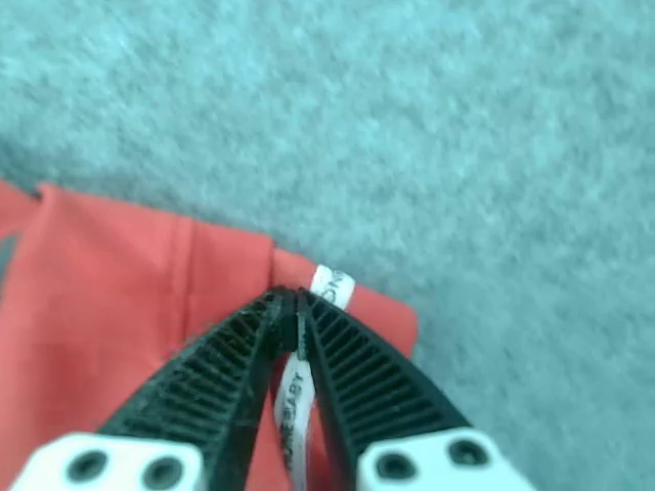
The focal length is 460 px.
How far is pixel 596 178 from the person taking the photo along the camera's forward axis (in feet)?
0.42

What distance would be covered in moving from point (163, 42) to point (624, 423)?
0.17 m

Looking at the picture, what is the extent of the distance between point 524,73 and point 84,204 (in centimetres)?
11.7

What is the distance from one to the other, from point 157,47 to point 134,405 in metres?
0.08

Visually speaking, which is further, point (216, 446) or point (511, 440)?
point (511, 440)

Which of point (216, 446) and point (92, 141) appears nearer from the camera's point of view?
point (216, 446)

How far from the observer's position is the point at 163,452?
7.2 centimetres

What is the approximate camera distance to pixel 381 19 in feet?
0.38

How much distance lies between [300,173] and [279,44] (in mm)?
32

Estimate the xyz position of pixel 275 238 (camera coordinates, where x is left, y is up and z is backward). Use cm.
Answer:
(1.7, 0.2, -12.5)

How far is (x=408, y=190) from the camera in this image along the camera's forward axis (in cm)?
12.5

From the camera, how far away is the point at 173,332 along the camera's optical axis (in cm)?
12.7

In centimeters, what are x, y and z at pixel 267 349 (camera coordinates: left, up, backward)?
(1.7, -2.5, -11.2)

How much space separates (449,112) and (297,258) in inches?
2.21

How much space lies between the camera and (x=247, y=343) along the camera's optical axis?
0.11 metres

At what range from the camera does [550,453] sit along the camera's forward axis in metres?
0.15

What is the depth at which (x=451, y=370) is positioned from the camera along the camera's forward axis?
14.0 centimetres

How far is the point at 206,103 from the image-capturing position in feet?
0.38

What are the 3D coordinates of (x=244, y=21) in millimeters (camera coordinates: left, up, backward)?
(22, 54, -112)
